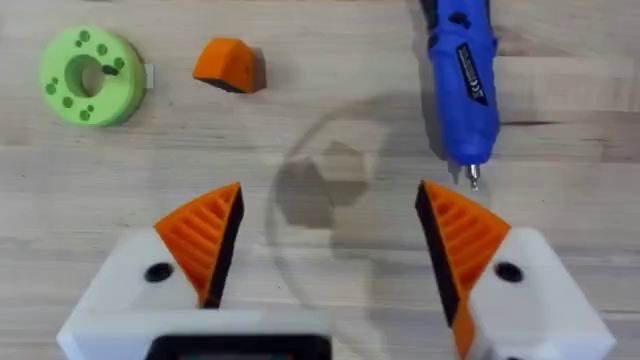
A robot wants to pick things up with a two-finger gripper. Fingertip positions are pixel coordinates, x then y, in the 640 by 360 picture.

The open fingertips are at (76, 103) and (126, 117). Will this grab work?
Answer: No

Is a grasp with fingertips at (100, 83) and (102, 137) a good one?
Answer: Yes

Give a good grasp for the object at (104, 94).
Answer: [[97, 77], [106, 19]]

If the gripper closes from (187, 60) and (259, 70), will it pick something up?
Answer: Yes

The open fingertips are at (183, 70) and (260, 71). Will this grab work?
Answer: Yes

